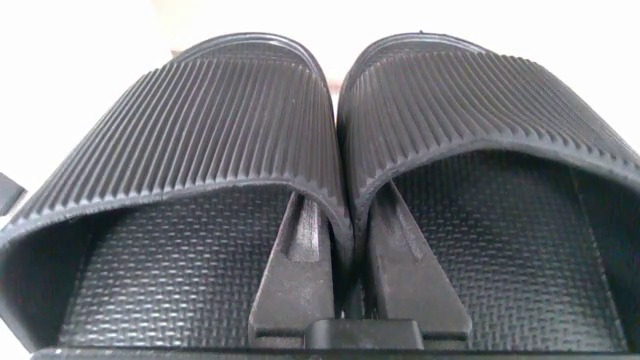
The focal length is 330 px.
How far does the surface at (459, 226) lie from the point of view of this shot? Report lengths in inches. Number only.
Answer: 5.2
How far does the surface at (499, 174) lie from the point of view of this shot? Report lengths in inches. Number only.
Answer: 5.6
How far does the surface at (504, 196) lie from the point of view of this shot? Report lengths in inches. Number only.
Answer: 5.5
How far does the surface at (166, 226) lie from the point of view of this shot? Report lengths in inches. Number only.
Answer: 4.8
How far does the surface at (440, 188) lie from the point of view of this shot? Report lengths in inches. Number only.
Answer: 5.5
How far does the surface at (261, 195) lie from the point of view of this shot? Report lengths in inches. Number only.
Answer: 5.1
